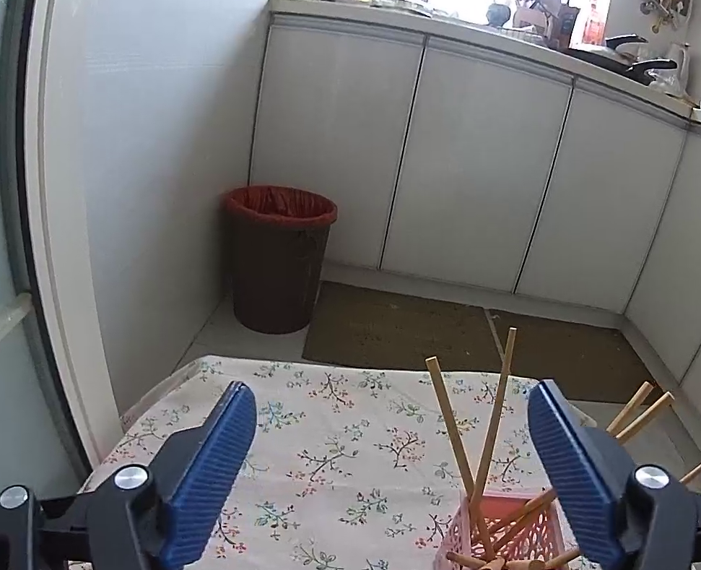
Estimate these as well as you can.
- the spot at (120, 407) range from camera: 26 inches.
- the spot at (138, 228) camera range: 25 inches.
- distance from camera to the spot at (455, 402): 20 inches.
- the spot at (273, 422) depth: 18 inches.
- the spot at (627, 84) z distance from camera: 36 inches.
